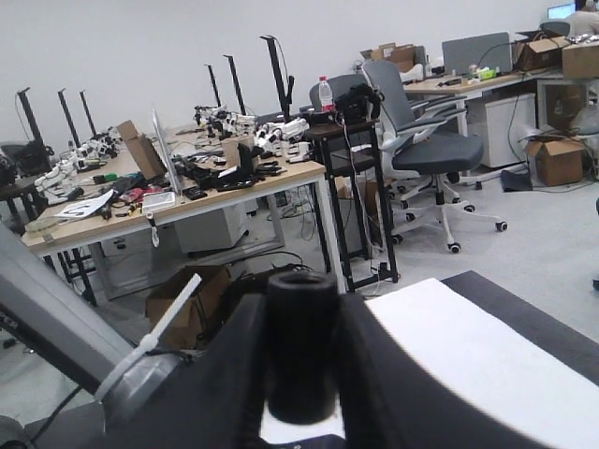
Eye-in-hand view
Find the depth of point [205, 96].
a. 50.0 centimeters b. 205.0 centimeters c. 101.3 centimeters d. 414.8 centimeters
d
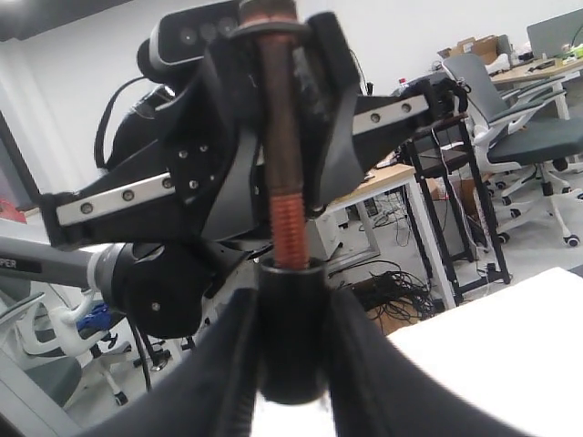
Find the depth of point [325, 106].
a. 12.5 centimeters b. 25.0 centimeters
a
